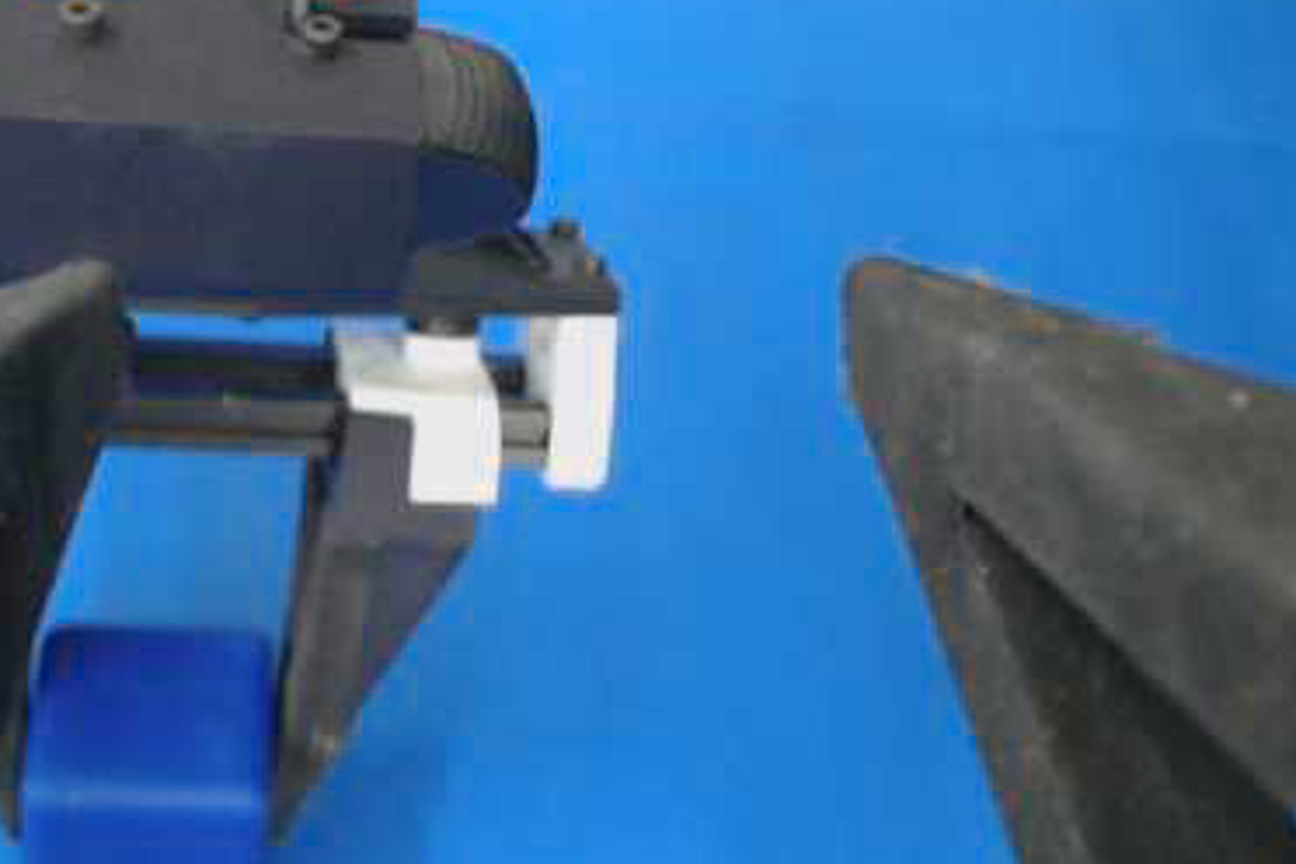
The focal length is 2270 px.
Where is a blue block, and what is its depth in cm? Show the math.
Location: (155, 719)
Endpoints: (22, 778), (266, 778)
Size in the image = 266 - 22 = 244 px
True size ≈ 3.9 cm
Depth = focal length × true size / size in the image = 2270 × 3.9 / 244 = 36.3 cm
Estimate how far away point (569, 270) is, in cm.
33.8
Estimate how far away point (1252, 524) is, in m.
0.101
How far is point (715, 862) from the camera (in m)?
0.424
